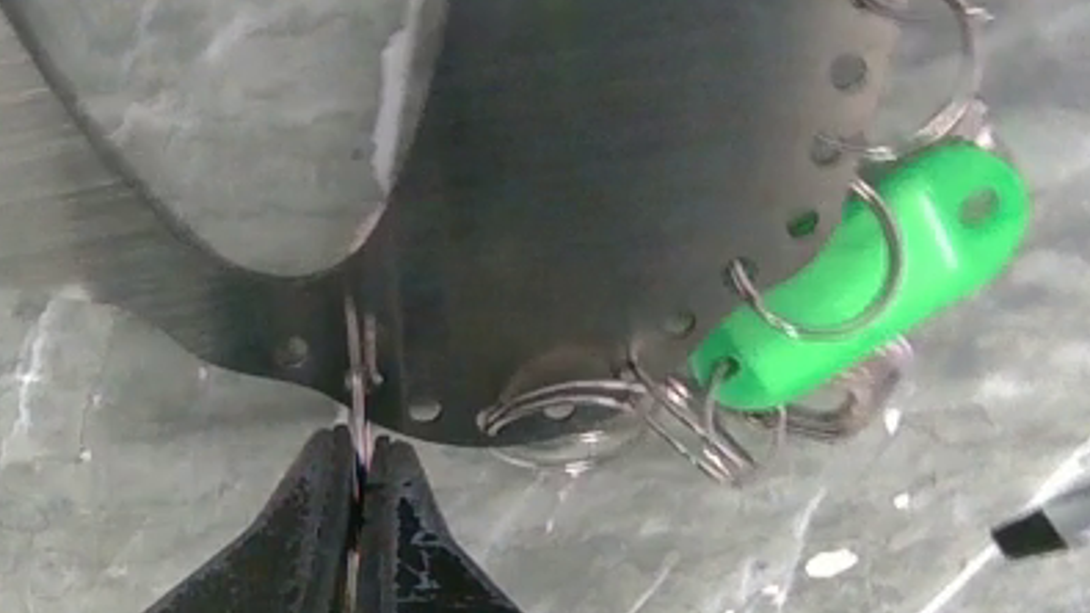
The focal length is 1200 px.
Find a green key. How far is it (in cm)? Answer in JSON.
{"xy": [953, 194], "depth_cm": 15.4}
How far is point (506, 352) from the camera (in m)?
0.156
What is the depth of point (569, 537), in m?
0.180
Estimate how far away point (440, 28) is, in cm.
13.5
